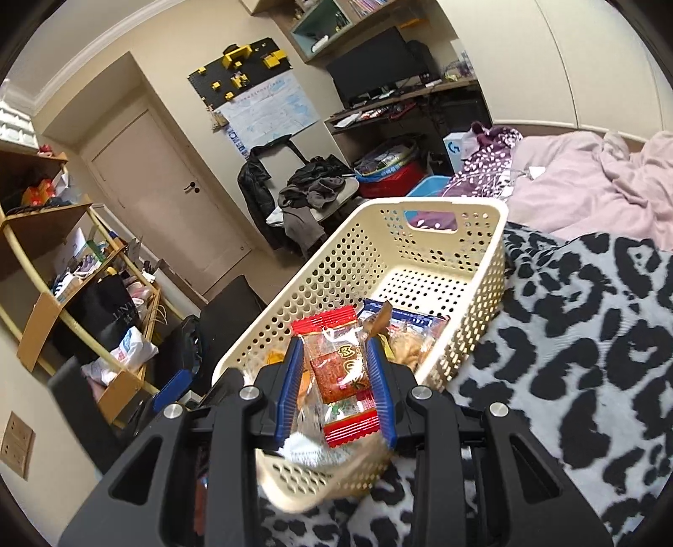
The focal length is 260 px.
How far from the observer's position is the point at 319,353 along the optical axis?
0.122 m

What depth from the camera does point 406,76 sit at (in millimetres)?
1222

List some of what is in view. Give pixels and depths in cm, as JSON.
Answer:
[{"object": "cream perforated basket", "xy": [475, 286], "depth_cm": 15.2}, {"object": "red snack packet", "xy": [341, 375], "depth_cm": 11.6}]

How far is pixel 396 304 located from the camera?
31.9 centimetres

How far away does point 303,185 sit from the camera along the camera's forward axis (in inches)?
55.75

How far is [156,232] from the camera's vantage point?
2.199m

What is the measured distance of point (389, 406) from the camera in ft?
0.234

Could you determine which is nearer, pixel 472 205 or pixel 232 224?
pixel 472 205

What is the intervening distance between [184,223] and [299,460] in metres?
2.775

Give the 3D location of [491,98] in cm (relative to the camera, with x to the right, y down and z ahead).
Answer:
(70.7, -81.5, 80.6)

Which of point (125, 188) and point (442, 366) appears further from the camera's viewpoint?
point (125, 188)

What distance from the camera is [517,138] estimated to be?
30.86 inches

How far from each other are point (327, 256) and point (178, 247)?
105.76 inches

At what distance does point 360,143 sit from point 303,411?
2398mm

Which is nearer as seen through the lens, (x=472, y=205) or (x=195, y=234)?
(x=472, y=205)

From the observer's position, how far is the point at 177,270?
2.457 m

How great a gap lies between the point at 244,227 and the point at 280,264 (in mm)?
630

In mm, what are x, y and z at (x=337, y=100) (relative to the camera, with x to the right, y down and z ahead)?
(20, -1588, 1927)
